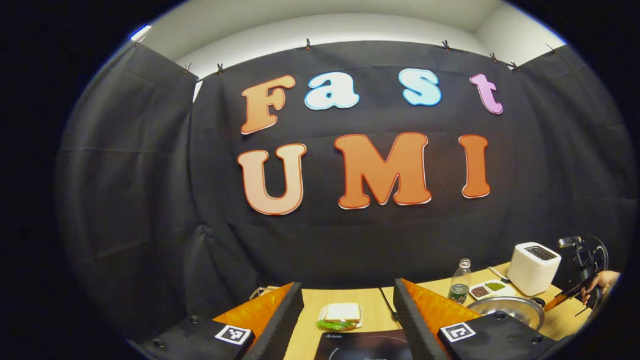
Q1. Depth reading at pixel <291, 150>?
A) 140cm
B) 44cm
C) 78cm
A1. C)

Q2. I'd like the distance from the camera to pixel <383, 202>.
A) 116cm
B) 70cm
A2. B)

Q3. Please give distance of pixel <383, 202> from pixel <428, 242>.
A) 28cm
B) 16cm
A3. A)

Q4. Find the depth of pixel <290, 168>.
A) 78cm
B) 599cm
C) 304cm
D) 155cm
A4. A)

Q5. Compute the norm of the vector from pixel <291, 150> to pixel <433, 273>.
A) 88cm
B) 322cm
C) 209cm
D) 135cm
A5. A)

